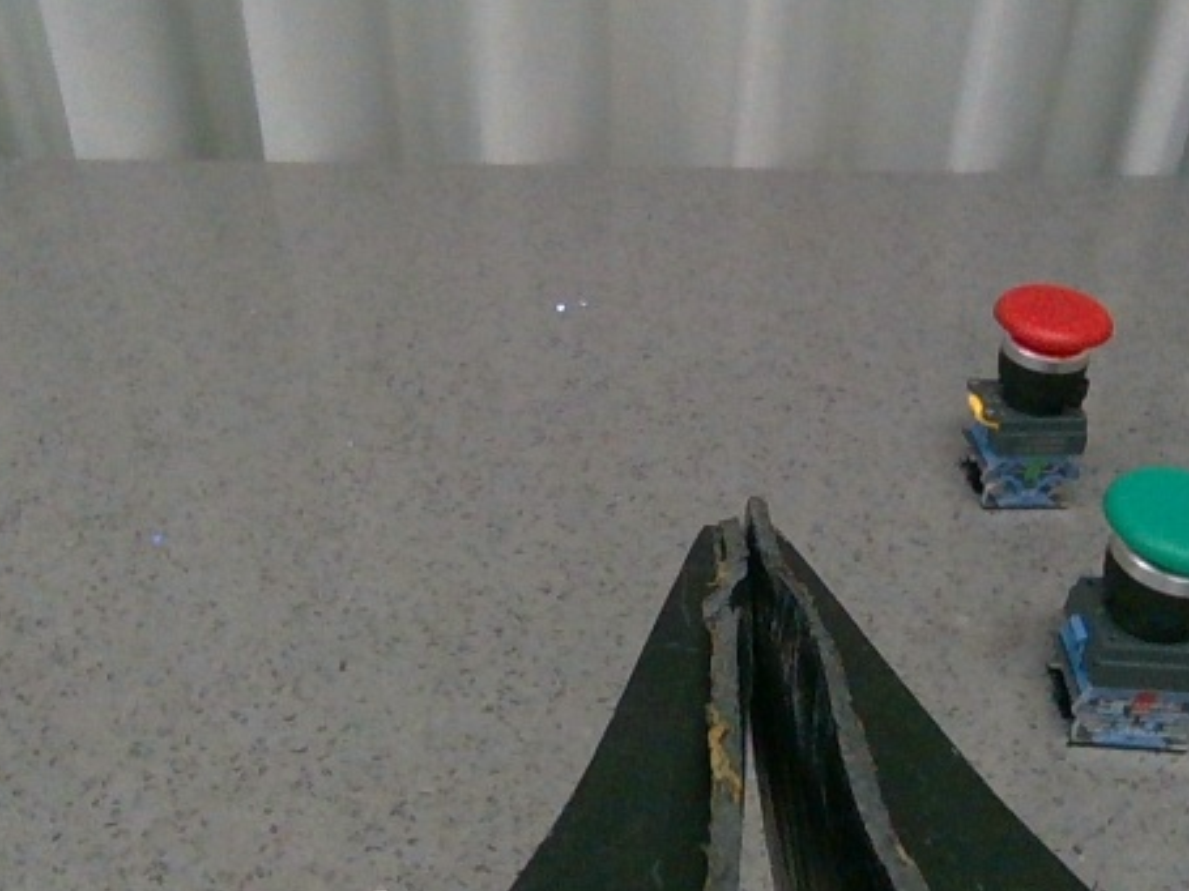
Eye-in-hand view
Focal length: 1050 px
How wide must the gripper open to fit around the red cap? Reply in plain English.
My estimate is 4 cm.
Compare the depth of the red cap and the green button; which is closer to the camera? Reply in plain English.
The green button sits closer.
